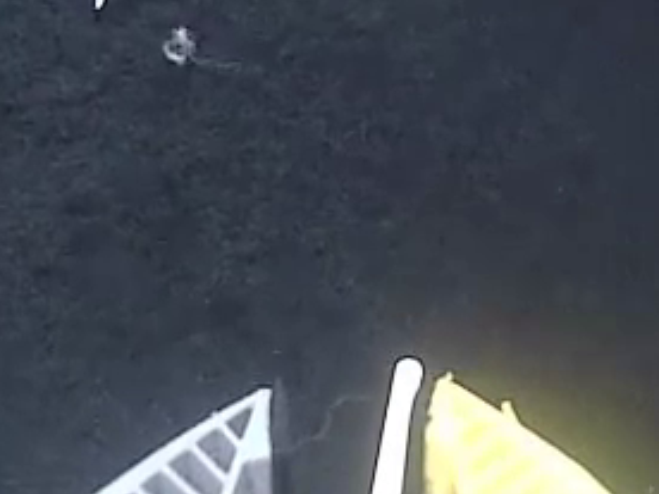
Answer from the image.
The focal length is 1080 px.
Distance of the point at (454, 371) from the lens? 0.219 metres
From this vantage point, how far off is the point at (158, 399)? 0.198 metres
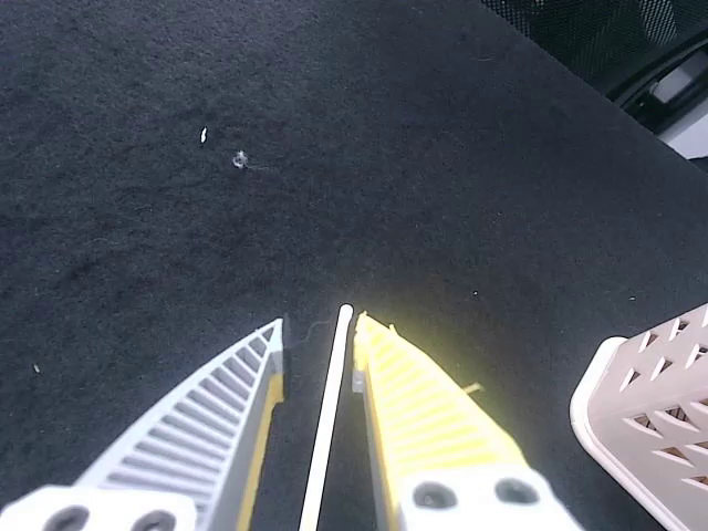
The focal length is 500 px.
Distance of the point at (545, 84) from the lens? 0.347 metres
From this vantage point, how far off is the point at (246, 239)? 0.216 metres
